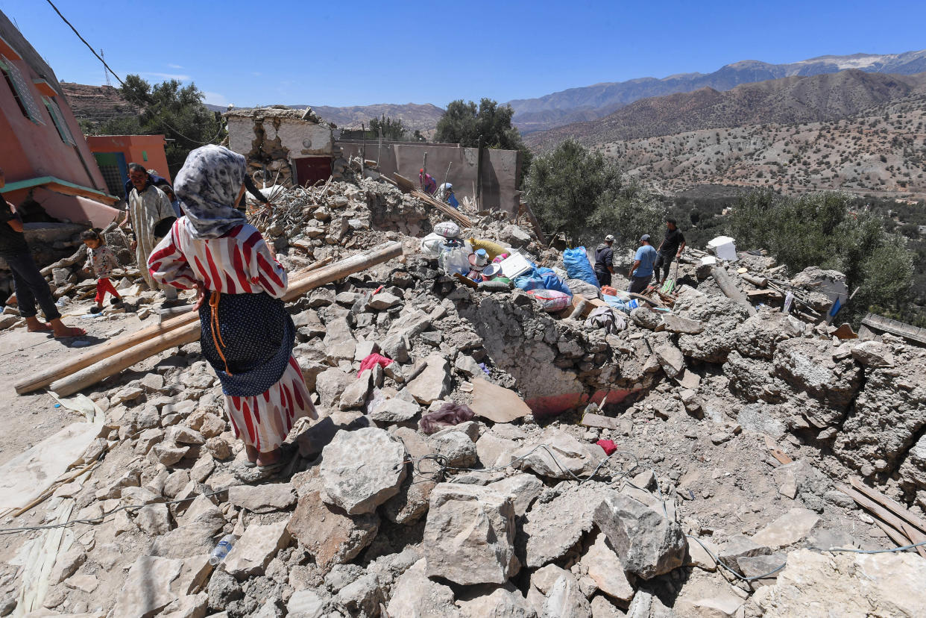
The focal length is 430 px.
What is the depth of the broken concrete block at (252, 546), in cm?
187.2
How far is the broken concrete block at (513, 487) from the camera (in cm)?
219.7
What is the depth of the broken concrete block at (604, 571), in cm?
181.6
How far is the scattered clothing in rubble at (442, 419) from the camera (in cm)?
270.9
